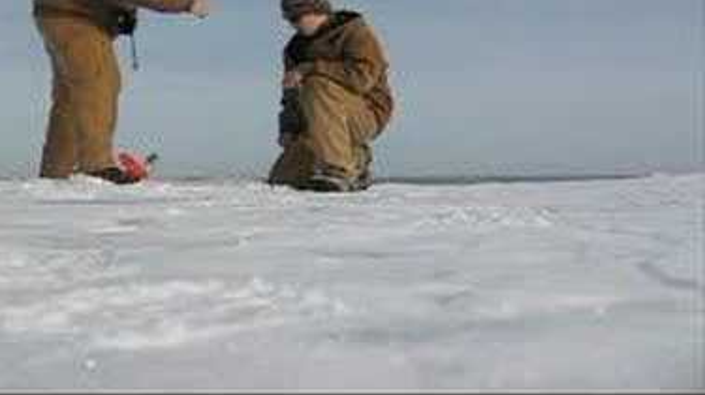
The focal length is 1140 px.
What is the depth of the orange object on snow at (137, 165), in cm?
679.7
